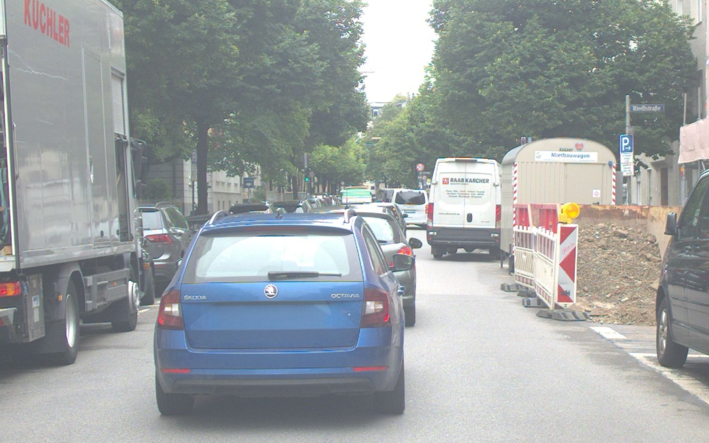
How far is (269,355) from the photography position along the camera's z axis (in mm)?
9950

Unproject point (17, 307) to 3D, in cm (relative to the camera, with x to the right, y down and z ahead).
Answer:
(-273, 69, 1256)

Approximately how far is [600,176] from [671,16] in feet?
51.4

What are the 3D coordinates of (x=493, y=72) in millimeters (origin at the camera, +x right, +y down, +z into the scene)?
(4092, -4357, 45403)

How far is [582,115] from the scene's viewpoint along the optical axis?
44671mm

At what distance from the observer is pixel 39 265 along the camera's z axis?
512 inches

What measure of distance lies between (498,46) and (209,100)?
348 inches

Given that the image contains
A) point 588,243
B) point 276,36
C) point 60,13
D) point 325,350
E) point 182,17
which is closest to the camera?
point 325,350

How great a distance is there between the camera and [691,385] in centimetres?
1325

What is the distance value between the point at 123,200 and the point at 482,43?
98.6 feet

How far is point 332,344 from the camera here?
998 centimetres

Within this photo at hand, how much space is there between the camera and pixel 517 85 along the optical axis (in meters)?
44.6

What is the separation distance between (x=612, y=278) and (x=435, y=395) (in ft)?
32.2

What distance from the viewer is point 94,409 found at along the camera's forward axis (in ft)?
38.3

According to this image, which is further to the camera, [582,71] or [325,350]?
[582,71]

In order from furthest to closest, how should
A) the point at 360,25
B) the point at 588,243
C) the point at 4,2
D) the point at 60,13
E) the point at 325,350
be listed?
the point at 360,25
the point at 588,243
the point at 60,13
the point at 4,2
the point at 325,350

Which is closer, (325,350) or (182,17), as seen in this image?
(325,350)

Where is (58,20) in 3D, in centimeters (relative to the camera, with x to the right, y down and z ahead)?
(-237, -160, 1242)

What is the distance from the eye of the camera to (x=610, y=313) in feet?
68.5

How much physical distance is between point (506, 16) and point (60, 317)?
32.6m

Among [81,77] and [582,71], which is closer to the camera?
[81,77]

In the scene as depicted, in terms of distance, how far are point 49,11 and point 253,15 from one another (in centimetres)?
1750

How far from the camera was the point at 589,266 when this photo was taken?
2023 centimetres
